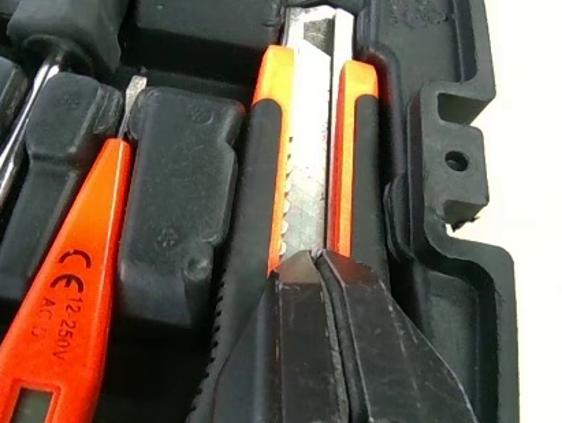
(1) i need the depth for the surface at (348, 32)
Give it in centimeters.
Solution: 14.1
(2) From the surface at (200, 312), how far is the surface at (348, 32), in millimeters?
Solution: 83
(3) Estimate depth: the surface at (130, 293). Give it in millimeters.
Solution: 98
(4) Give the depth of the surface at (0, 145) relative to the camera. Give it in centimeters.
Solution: 11.0
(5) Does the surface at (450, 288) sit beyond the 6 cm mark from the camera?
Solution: Yes
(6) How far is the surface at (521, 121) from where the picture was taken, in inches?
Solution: 5.9
